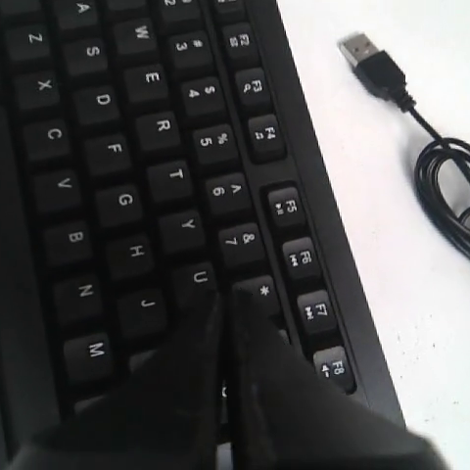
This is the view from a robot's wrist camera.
how wide the USB plug at pixel (375,69) is? (Unit: inches) Tell me briefly.
=> 0.6 in
How long is the USB plug at pixel (375,69) in reality? (Unit: inches) Tell me briefly.
=> Maybe 1.7 in.
Guess how far the keyboard at pixel (117,159) is from the lens. (Unit: inches) Tell me briefly.
=> Around 6.7 in.
